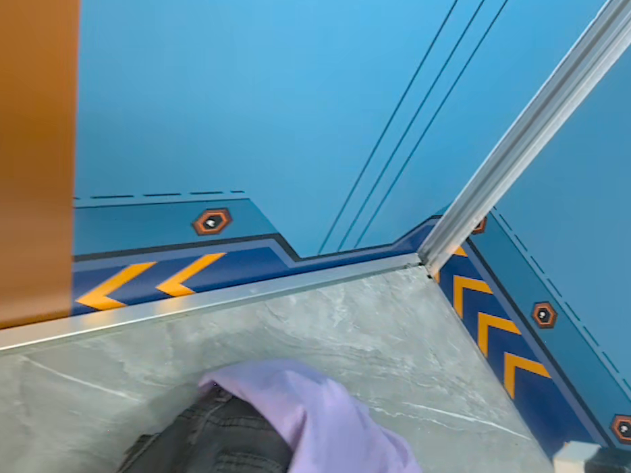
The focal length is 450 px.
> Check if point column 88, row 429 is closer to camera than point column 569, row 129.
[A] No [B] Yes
B
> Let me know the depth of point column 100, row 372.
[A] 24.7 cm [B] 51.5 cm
B
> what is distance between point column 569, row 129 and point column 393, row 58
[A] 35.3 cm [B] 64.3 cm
A
